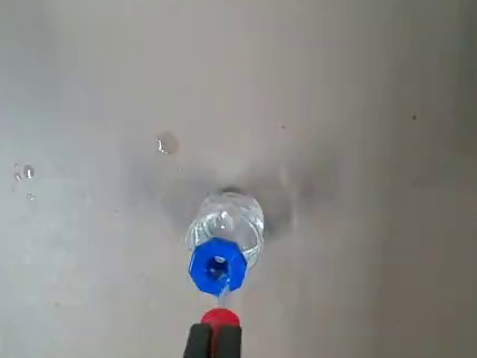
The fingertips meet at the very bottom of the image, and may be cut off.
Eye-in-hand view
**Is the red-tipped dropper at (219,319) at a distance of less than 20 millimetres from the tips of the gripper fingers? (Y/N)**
Y

